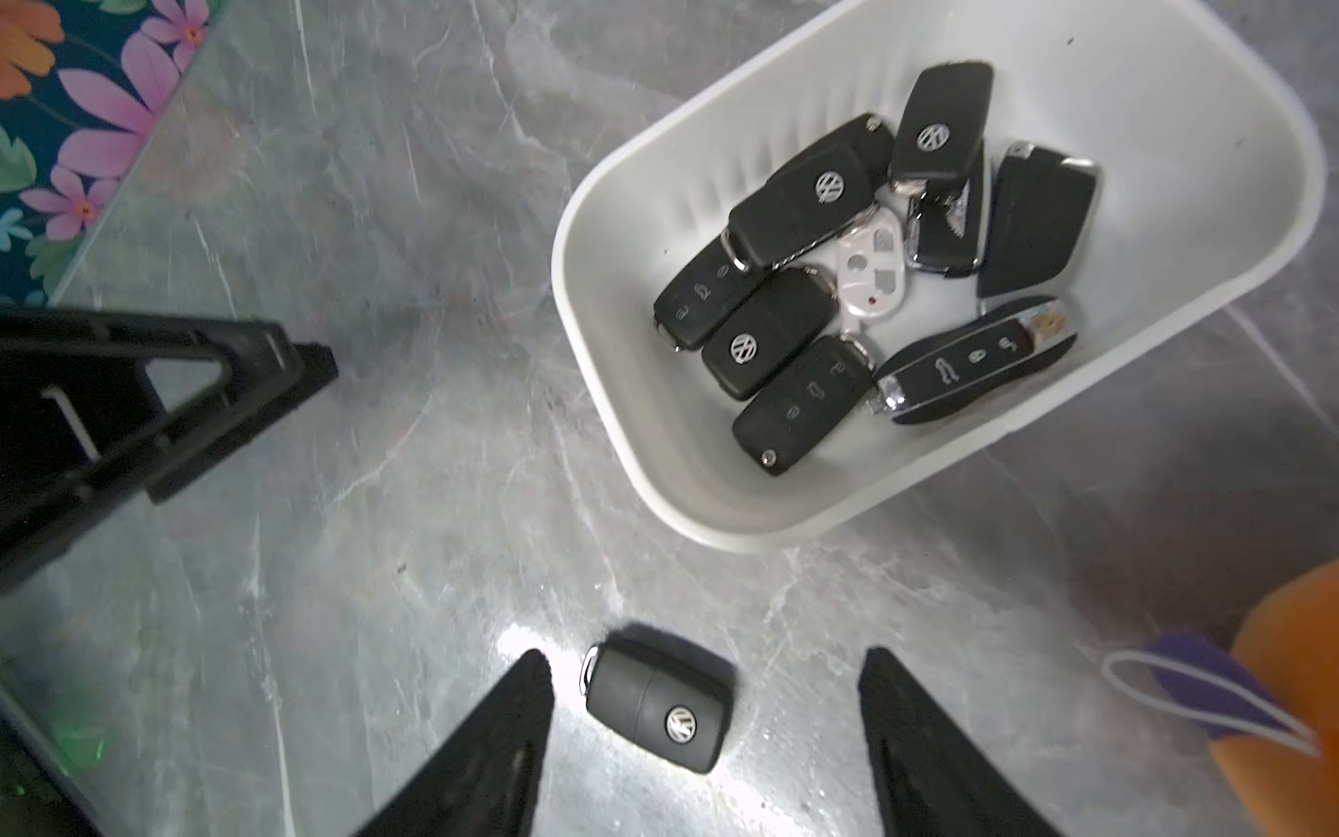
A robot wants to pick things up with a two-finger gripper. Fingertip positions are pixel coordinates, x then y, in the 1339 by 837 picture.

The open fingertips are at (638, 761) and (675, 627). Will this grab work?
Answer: Yes

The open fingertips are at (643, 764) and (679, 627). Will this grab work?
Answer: Yes

